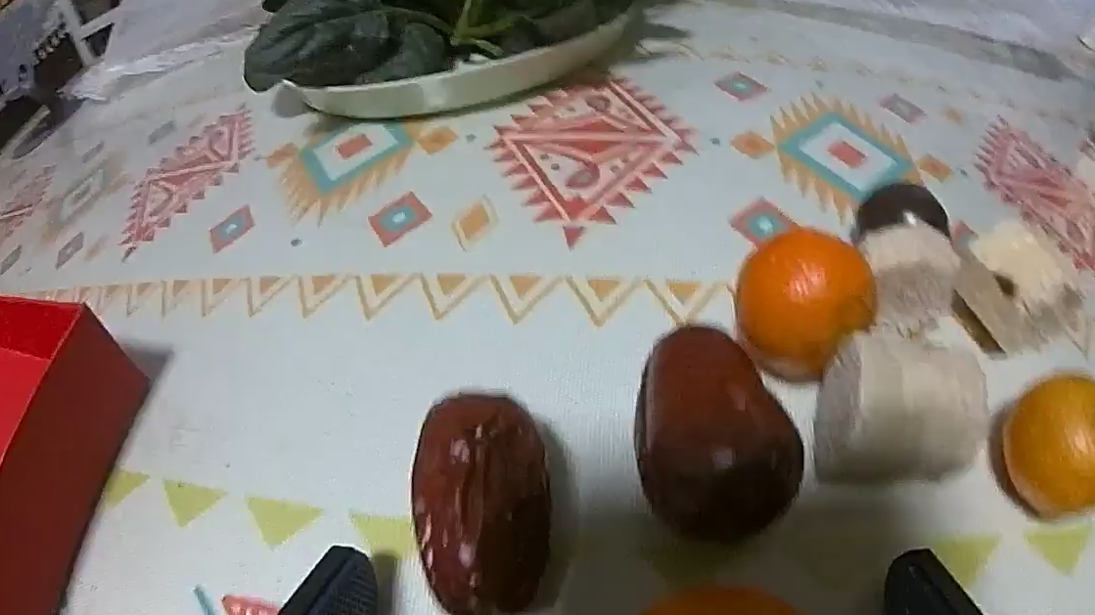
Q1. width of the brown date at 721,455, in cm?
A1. approx. 2.8 centimetres

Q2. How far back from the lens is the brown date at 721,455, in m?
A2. approx. 0.099 metres

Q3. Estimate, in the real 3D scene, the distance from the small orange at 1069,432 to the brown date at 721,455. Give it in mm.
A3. approx. 76 millimetres

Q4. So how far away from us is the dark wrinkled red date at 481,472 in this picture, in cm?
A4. approx. 10.0 centimetres

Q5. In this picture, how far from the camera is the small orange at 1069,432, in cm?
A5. approx. 10.1 centimetres

